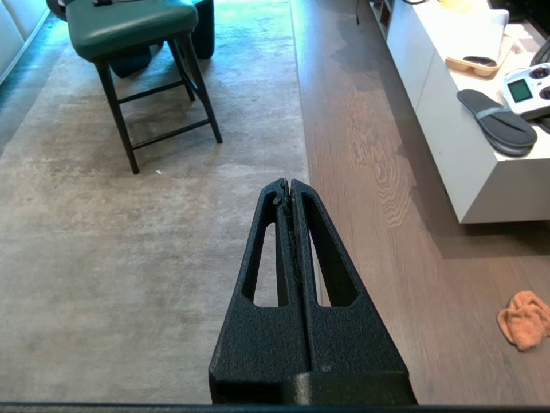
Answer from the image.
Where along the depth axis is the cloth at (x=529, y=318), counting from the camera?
Approximately 1.1 m
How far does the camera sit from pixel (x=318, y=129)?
Approximately 1.7 m
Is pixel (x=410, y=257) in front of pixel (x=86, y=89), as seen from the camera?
Yes
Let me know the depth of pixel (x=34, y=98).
Approximately 2.0 m
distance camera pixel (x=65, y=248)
Approximately 1.4 m
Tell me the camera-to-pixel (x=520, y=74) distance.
Approximately 1.2 m
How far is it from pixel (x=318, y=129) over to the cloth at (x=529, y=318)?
Approximately 1.1 m
